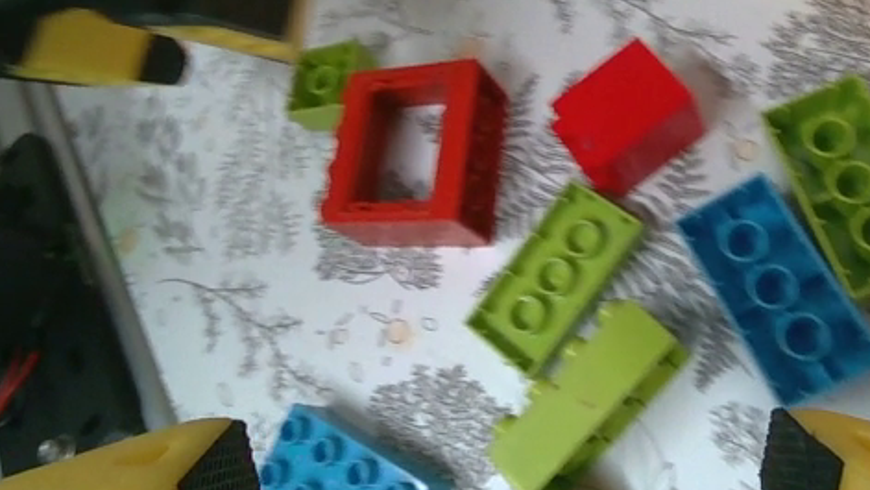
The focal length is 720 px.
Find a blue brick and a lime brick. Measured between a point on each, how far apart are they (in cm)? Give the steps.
Blue brick: pixel (780, 287), depth ≈ 20.9 cm
Lime brick: pixel (861, 185), depth ≈ 21.2 cm
Offset across the image ≈ 3.9 cm
Depth offset = 21.2 − 20.9 = 0.3 cm
Distance = √(offset across the image² + depth offset²) = √(3.9² + 0.3²) = 3.9 cm
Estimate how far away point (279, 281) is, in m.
0.31
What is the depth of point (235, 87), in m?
0.36
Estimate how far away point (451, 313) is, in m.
0.27
